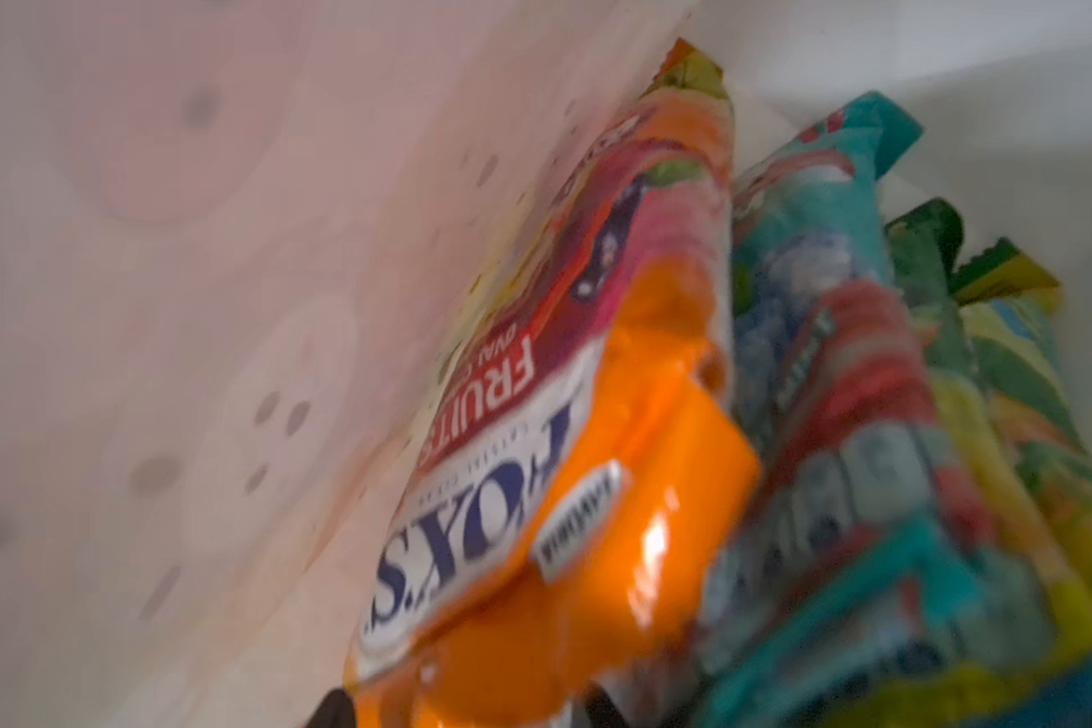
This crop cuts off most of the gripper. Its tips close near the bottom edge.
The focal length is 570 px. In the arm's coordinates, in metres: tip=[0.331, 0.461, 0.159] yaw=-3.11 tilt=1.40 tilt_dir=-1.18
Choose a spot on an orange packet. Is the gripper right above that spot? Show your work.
Orange packet: pixel (586, 505)
Going straight down, the gripper lands at: (457, 717)
Error right in the image ≈ 0.035 m
Error up in the image ≈ 0.021 m
Image right, in the arm's axes = (cos(yaw), sin(yaw)) = (cos(-3.11), sin(-3.11)) = (-1.000, -0.032)
Image up, in the arm's axes = (-sin(yaw), cos(yaw)) = (0.032, -1.000)
Move = error right × image right + error up × image up = 0.035 × (-1.000, -0.032) + 0.021 × (0.032, -1.000) = (-0.034, -0.022) m
Target = tip + move = (0.331, 0.461) + (-0.034, -0.022) = (0.297, 0.439) m
Distance to move = √((-0.034)² + (-0.022)²) = 0.040 m
Lined up (within 0.02 m)? 0.040 ≥ 0.02, so no
